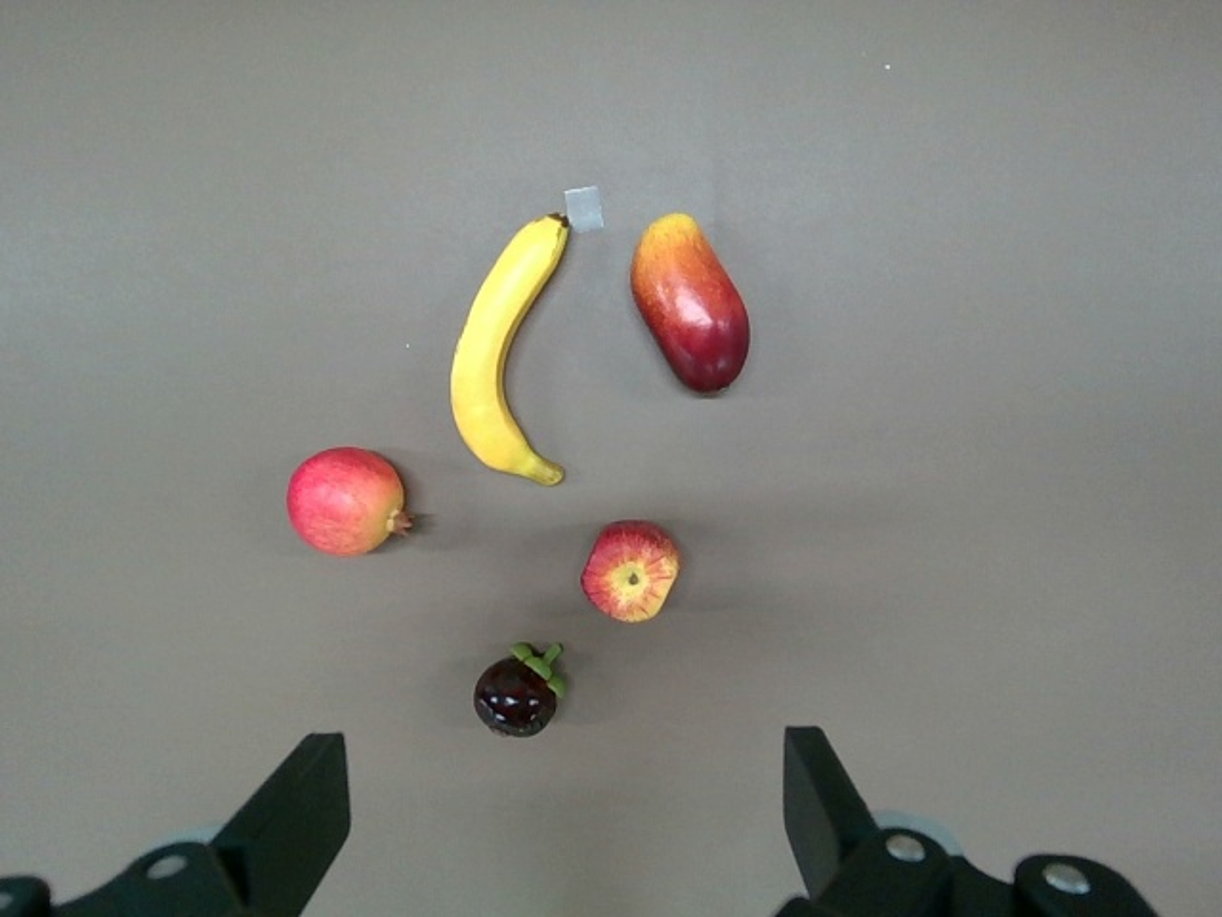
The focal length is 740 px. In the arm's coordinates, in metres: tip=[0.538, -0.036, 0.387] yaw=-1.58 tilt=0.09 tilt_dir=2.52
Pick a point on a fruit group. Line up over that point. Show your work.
Fruit group: at (684, 295)
Going straight down, the gripper lands at: (632, 463)
Gap right in the picture ~ 0.038 m
Gap up in the picture ~ 0.118 m
Picture right, in the arm's axes = (cos(yaw), sin(yaw)) = (cos(-1.58), sin(-1.58)) = (-0.009, -1.000)
Picture up, in the arm's axes = (-sin(yaw), cos(yaw)) = (1.000, -0.009)
Move = gap right * picture right + gap up * picture up = 0.038 * (-0.009, -1.000) + 0.118 * (1.000, -0.009) = (0.118, -0.039) m
Target = tip + move = (0.538, -0.036) + (0.118, -0.039) = (0.656, -0.075) m
Distance to move = sqrt(0.118**2 + (-0.039)**2) = 0.124 m
Lined up before the move (within 0.02 m)? 0.124 >= 0.02, so no
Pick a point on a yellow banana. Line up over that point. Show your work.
Yellow banana: at (524, 268)
Going straight down, the gripper lands at: (632, 463)
Gap right in the picture ~ -0.069 m
Gap up in the picture ~ 0.140 m
Picture right, in the arm's axes = (cos(yaw), sin(yaw)) = (cos(-1.58), sin(-1.58)) = (-0.009, -1.000)
Picture up, in the arm's axes = (-sin(yaw), cos(yaw)) = (1.000, -0.009)
Move = gap right * picture right + gap up * picture up = -0.069 * (-0.009, -1.000) + 0.140 * (1.000, -0.009) = (0.141, 0.068) m
Target = tip + move = (0.538, -0.036) + (0.141, 0.068) = (0.679, 0.032) m
Distance to move = sqrt(0.141**2 + 0.068**2) = 0.157 m
Lined up before the move (within 0.02 m)? 0.157 >= 0.02, so no
